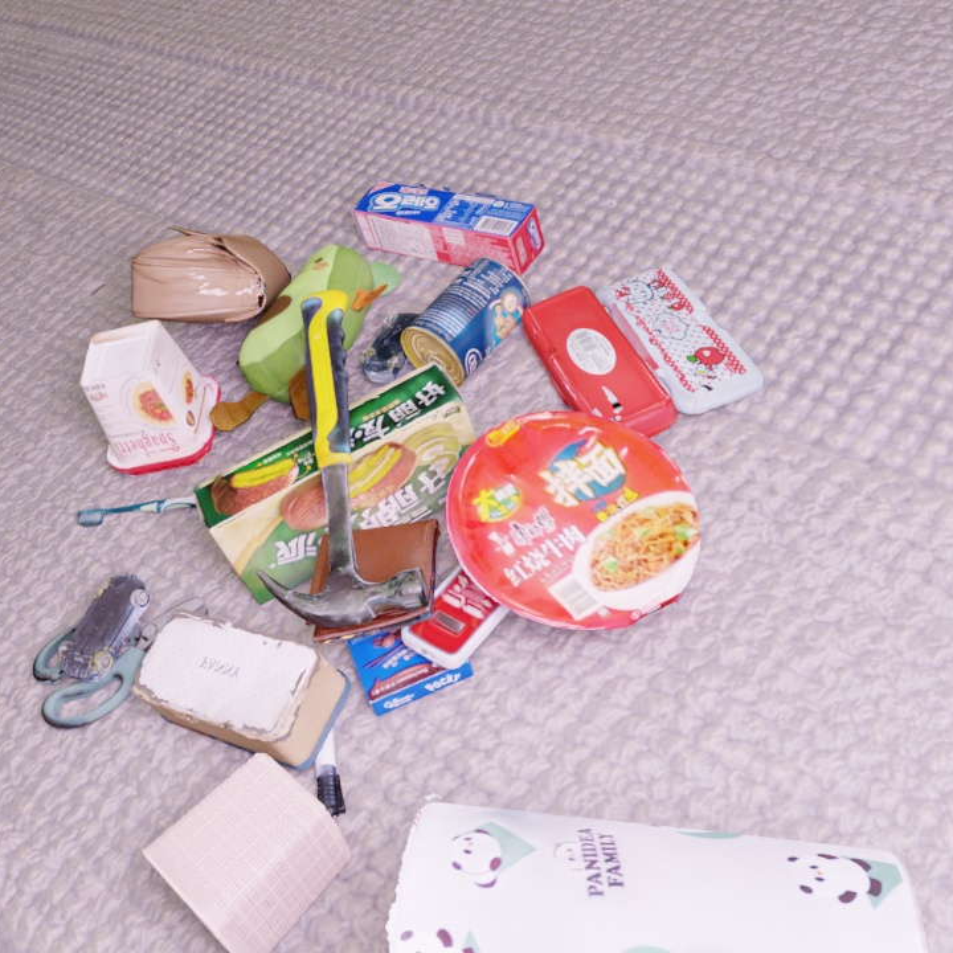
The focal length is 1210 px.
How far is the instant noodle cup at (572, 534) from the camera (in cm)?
94.2
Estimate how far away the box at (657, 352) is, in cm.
109.3
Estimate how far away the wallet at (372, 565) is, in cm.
97.5
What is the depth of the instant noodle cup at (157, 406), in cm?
121.0
